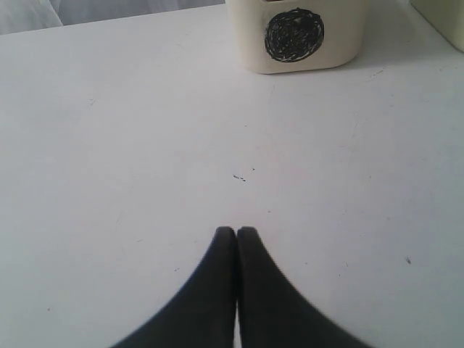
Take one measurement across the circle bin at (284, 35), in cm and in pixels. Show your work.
True size ≈ 12.9 cm
Edges: (236, 36), (362, 36)
Size in the image = 362 - 236 = 126 px
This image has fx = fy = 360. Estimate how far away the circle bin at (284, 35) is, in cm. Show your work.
Depth = focal length × true size / size in the image = 360 × 12.9 / 126 = 36.9 cm
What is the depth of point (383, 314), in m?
0.20
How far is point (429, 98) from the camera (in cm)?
34.0
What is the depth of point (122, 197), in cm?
29.9
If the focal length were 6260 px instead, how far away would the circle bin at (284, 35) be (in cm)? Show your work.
Depth = focal length × true size / size in the image = 6260 × 12.9 / 126 = 640.9 cm
